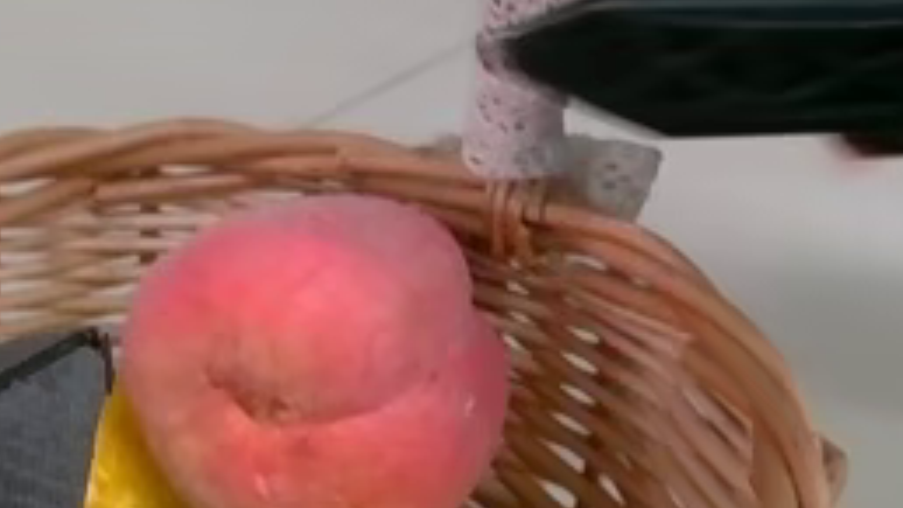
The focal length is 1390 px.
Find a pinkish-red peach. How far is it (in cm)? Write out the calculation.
Location: (313, 362)
Endpoints: (146, 435), (485, 322)
Span in the image = √((485 − 146)² + (435 − 322)²) = 357 px
Actual span ≈ 6.1 cm
Distance from the camera = focal length × actual span ÷ span in the image = 1390 × 6.1 ÷ 357 = 23.8 cm
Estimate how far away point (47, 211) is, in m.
0.279
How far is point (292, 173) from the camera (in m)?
0.280
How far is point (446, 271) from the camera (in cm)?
24.0
